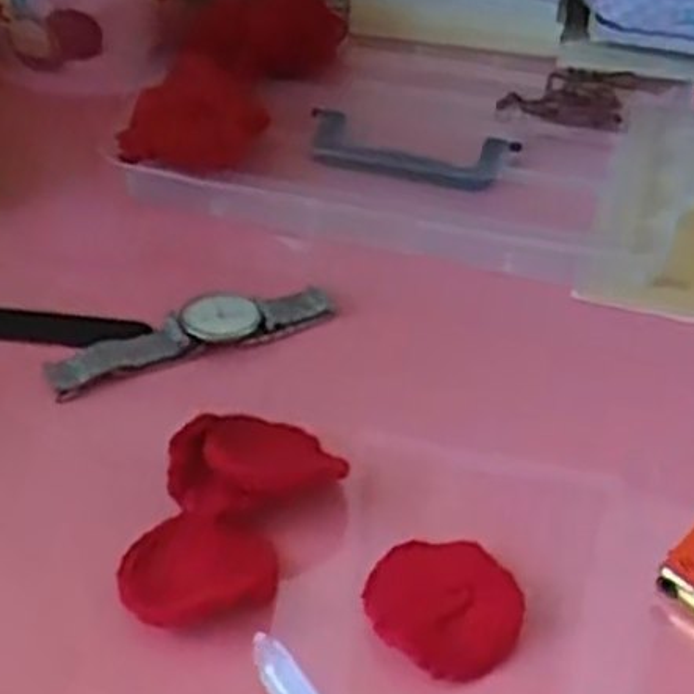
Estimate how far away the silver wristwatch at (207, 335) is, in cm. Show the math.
Endpoints: (43, 374), (325, 290)
Physical size ≈ 12.0 cm
Size in pixels = √((325 - 43)² + (374 - 290)²) = 294 px
Focal length ≈ 1100 px
Distance from the camera = focal length × physical size / size in pixels = 1100 × 12.0 / 294 = 44.9 cm
